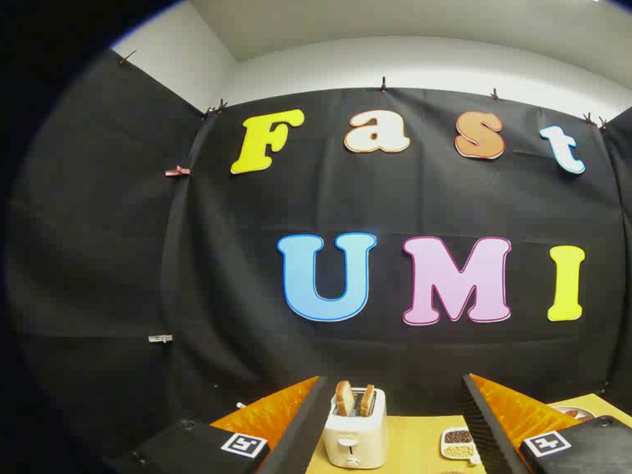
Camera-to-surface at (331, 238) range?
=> roughly 0.791 meters
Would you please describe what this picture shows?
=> A wide-angle view past two gripper fingers shows a white toaster with bread in it and a dish of small food-like pieces on a yellow table, in front of a black cloth backdrop with colourful letters spelling "Fast UMI".
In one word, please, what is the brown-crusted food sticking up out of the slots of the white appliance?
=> Bread
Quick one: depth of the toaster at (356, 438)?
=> roughly 0.347 meters
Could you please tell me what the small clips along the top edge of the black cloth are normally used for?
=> Holding fabric in place
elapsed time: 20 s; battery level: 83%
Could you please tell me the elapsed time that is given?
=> 20 s
